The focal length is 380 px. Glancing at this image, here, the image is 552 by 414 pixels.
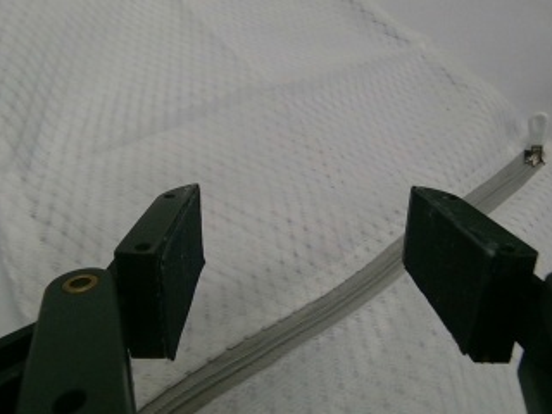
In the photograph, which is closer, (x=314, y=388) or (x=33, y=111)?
(x=314, y=388)

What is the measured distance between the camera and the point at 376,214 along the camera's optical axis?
18.0 centimetres

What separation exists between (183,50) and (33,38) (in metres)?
0.08

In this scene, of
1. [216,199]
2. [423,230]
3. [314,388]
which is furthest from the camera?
[216,199]

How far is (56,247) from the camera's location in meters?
0.14

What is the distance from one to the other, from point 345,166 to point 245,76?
0.08 metres

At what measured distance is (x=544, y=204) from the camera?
8.43 inches

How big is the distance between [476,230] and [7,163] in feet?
0.57

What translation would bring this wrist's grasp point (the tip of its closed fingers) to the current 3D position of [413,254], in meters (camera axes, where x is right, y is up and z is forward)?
(0.030, -0.011, -0.010)

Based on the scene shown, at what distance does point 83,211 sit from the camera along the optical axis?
14.8cm

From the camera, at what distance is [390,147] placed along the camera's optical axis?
0.694ft

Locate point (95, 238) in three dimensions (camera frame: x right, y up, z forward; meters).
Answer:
(-0.070, -0.012, 0.143)

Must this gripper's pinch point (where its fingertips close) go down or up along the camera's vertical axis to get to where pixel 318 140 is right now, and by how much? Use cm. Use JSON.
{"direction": "up", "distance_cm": 3.8}

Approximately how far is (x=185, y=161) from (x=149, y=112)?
0.04m

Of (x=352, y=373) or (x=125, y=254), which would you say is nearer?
(x=125, y=254)

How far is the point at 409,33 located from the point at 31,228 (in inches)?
11.28

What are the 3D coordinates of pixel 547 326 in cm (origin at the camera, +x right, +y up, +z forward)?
(4.6, -2.0, 6.4)

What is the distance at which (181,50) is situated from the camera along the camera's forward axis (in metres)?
0.22

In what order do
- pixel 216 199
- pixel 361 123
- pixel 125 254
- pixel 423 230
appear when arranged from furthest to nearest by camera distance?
pixel 361 123 → pixel 216 199 → pixel 423 230 → pixel 125 254

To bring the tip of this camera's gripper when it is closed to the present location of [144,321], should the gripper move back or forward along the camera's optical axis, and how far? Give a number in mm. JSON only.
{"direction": "back", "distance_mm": 38}

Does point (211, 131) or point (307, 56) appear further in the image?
point (307, 56)

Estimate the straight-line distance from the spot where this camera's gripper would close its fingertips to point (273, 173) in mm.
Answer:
72

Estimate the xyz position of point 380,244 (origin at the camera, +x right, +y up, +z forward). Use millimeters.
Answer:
(47, -17, 171)

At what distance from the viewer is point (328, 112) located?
21.6 cm

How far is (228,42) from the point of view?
236mm

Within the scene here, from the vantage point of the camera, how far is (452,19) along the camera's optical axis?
0.32 meters

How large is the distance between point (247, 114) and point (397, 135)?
0.289ft
